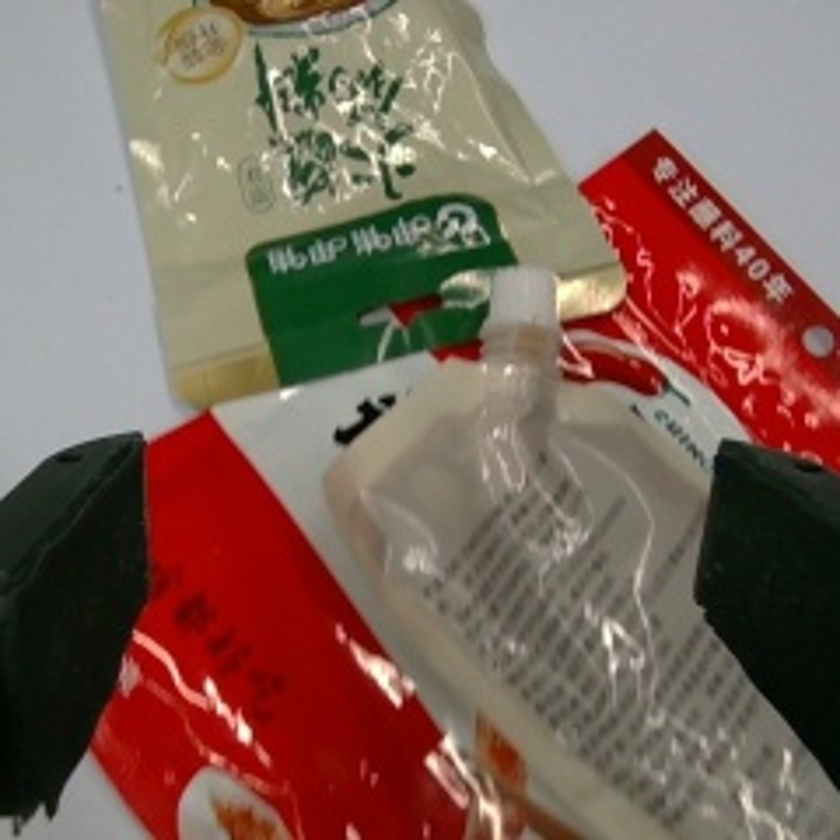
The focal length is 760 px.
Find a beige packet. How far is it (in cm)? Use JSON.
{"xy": [348, 169], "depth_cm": 23.1}
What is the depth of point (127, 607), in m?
0.090
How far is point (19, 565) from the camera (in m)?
0.067
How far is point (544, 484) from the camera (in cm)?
19.4
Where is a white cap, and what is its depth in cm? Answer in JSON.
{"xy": [523, 288], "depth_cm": 19.1}
